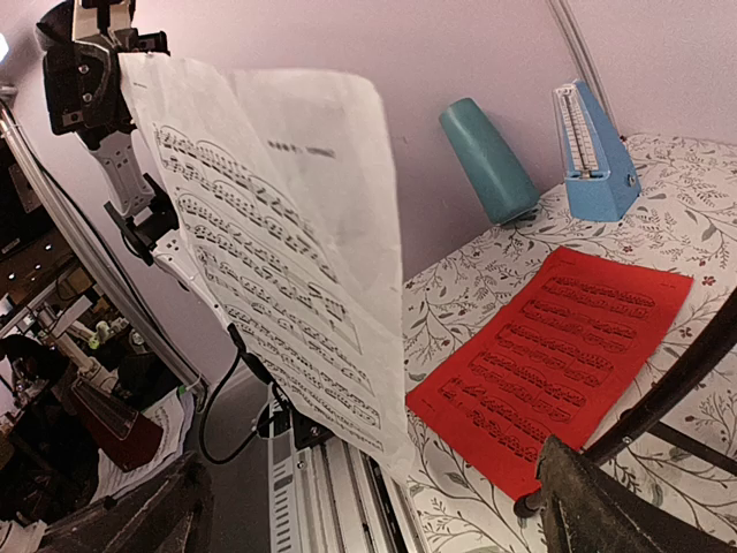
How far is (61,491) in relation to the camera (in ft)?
7.271

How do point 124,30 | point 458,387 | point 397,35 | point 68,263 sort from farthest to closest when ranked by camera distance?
point 68,263 → point 397,35 → point 458,387 → point 124,30

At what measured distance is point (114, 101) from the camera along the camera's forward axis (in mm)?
194

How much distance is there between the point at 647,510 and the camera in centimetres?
5.4

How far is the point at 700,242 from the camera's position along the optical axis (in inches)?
13.95

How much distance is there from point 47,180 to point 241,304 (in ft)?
2.034

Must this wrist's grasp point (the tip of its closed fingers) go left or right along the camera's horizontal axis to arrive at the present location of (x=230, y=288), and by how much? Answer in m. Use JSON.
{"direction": "left", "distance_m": 0.078}

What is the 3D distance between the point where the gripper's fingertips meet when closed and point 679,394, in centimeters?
11.8

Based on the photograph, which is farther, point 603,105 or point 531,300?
point 603,105

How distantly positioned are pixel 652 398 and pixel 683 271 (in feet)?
1.073

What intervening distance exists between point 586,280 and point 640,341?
0.413 feet

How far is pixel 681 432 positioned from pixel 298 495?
0.384 m

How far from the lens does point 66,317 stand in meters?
0.629

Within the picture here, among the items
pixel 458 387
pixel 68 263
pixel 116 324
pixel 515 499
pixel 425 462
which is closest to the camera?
pixel 515 499

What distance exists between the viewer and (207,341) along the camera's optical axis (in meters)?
0.707

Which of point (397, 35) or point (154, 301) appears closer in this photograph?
point (397, 35)

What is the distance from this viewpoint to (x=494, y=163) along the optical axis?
1.941ft

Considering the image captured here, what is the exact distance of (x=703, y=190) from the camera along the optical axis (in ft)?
1.360

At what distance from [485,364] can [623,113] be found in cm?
65.3

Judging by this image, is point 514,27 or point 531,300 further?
point 514,27

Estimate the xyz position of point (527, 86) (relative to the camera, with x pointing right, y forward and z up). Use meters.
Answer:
(0.311, 0.670, 0.369)

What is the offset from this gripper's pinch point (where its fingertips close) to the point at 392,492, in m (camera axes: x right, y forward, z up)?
(0.020, 0.245, -0.158)

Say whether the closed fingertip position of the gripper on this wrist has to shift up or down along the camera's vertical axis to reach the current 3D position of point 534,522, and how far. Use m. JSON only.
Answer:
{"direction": "down", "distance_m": 0.139}

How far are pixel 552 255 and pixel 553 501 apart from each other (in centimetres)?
47.1

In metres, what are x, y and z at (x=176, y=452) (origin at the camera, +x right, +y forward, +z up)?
(-0.333, 0.573, -0.306)

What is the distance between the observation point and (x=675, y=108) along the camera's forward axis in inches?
20.67

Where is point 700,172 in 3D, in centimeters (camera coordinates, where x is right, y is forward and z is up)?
(51.3, 44.4, 15.9)
